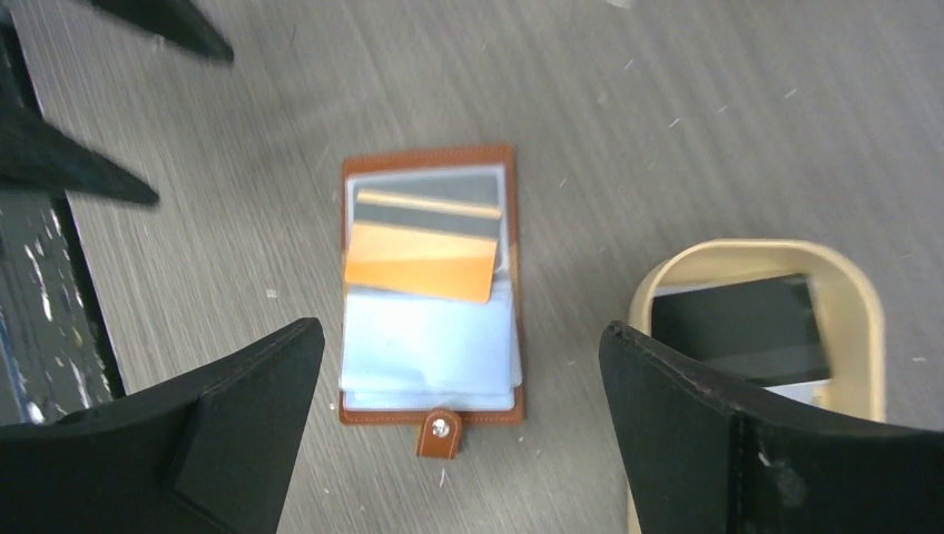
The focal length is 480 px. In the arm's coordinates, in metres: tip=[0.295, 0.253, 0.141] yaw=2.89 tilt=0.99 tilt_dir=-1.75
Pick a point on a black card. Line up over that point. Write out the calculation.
Black card: pixel (740, 328)
Going straight down, the gripper lands at: (482, 329)
Offset right in the image ≈ 0.132 m
Offset up in the image ≈ 0.001 m
Image right, in the arm's axes = (cos(yaw), sin(yaw)) = (cos(2.89), sin(2.89)) = (-0.969, 0.249)
Image up, in the arm's axes = (-sin(yaw), cos(yaw)) = (-0.249, -0.969)
Move = offset right × image right + offset up × image up = 0.132 × (-0.969, 0.249) + 0.001 × (-0.249, -0.969) = (-0.128, 0.032) m
New position = tip + move = (0.295, 0.253) + (-0.128, 0.032) = (0.167, 0.285) m
Distance to move = √((-0.128)² + 0.032²) = 0.132 m
Lined up already (within 0.02 m)? 0.132 ≥ 0.02, so no
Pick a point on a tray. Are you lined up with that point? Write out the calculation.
Tray: pixel (757, 247)
Going straight down, the gripper lands at: (482, 329)
Offset right in the image ≈ 0.131 m
Offset up in the image ≈ 0.038 m
Image right, in the arm's axes = (cos(yaw), sin(yaw)) = (cos(2.89), sin(2.89)) = (-0.969, 0.249)
Image up, in the arm's axes = (-sin(yaw), cos(yaw)) = (-0.249, -0.969)
Move = offset right × image right + offset up × image up = 0.131 × (-0.969, 0.249) + 0.038 × (-0.249, -0.969) = (-0.136, -0.004) m
New position = tip + move = (0.295, 0.253) + (-0.136, -0.004) = (0.159, 0.249) m
Distance to move = √((-0.136)² + (-0.004)²) = 0.136 m
Lined up (within 0.02 m)? 0.136 ≥ 0.02, so no
